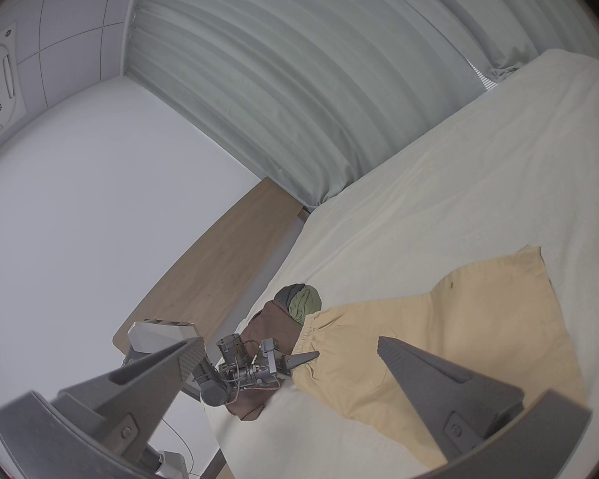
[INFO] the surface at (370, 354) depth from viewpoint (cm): 26.9
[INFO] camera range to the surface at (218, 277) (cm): 98.3
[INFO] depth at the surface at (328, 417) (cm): 24.8
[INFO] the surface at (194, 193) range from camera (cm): 114.4
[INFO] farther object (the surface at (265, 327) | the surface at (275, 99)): surface at (275, 99)
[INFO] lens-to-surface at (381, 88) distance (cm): 78.4
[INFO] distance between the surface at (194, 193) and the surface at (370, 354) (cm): 130.2
